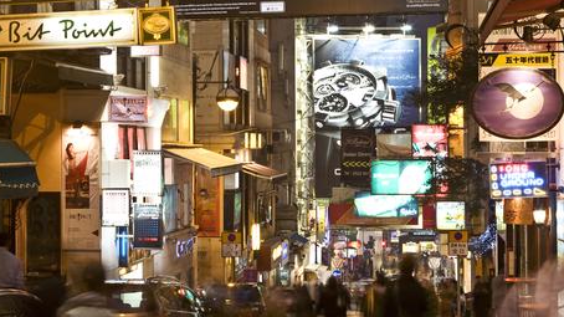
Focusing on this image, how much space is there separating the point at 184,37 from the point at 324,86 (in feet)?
79.9

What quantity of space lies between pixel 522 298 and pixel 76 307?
38.6ft

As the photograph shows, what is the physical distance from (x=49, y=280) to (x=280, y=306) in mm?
7754

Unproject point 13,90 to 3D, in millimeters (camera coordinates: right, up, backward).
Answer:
(-5507, 1400, -23009)

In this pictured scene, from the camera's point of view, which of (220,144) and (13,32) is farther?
(220,144)

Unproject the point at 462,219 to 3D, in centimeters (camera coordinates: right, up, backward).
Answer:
(590, -199, -3628)

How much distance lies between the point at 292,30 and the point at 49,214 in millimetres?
43445

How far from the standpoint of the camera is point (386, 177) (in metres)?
38.5

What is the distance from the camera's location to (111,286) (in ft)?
53.9

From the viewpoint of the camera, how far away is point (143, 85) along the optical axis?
3069cm

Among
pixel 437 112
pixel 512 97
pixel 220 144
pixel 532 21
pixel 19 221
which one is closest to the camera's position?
pixel 532 21

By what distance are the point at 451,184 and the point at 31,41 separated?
19.5 m

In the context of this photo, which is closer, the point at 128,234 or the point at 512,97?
the point at 512,97

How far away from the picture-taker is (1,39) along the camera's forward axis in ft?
55.0

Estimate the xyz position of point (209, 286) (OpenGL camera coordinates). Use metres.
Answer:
(-1.72, -3.03, -26.53)

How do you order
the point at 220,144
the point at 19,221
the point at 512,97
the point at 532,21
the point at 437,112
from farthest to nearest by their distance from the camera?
the point at 220,144
the point at 437,112
the point at 19,221
the point at 512,97
the point at 532,21

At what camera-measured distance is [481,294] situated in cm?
2865

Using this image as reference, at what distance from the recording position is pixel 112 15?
55.0ft

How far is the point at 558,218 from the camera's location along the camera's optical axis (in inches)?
866

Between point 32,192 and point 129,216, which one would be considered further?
point 129,216

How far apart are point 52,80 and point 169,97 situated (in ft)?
36.2

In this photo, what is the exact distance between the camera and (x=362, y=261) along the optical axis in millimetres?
71013

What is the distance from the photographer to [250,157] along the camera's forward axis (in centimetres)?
4684
